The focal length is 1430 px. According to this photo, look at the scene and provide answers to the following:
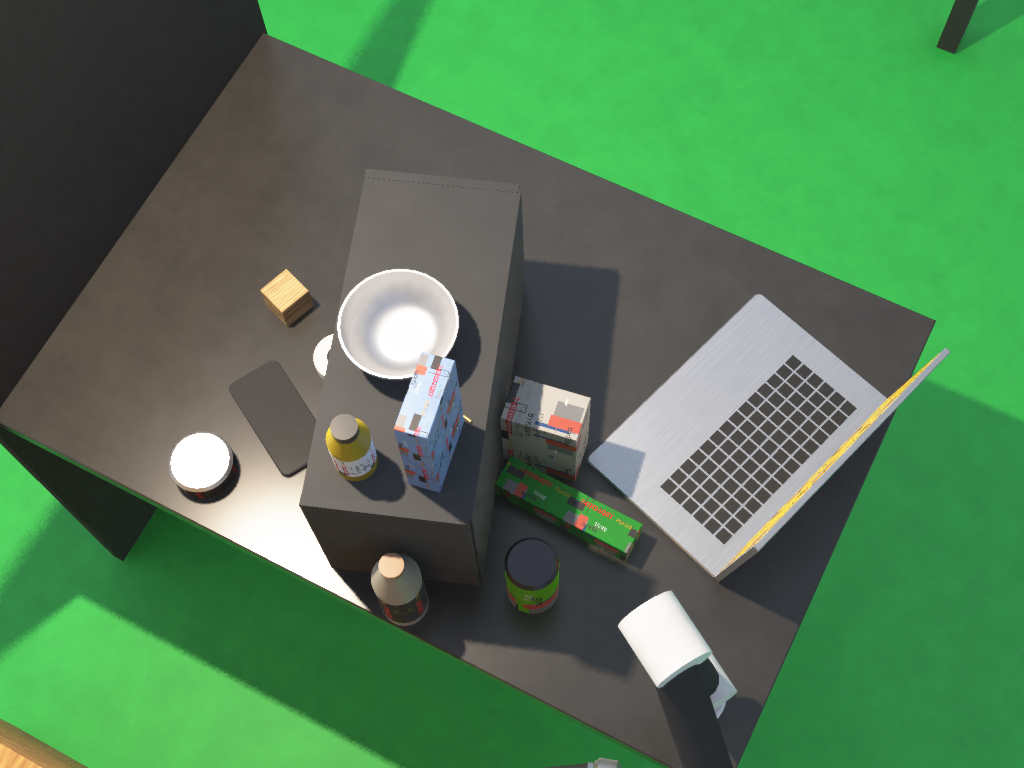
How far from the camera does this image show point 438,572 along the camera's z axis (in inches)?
70.44

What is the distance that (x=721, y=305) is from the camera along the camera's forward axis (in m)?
1.970

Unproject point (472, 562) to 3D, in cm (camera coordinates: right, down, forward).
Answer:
(-4.8, 21.6, 172.5)

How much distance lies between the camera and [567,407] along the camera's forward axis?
1.753 m

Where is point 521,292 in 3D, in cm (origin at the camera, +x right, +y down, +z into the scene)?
(1.3, -12.5, 194.3)

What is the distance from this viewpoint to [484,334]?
1678 millimetres

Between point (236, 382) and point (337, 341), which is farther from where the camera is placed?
point (236, 382)

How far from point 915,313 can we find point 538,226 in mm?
536

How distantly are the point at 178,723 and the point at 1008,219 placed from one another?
180.9 cm

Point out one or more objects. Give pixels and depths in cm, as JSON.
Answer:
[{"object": "box", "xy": [568, 508], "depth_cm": 181.9}, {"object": "can", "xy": [202, 465], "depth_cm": 186.0}]

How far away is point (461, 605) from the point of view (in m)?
1.814

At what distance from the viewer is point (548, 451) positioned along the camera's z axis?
180.2 centimetres

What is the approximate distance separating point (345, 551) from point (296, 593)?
0.795 m

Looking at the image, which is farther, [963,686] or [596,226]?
[963,686]

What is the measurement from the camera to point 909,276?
8.946 feet

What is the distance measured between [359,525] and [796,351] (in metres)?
0.661

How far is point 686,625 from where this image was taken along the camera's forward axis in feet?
4.080

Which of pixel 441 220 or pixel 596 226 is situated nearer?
pixel 441 220
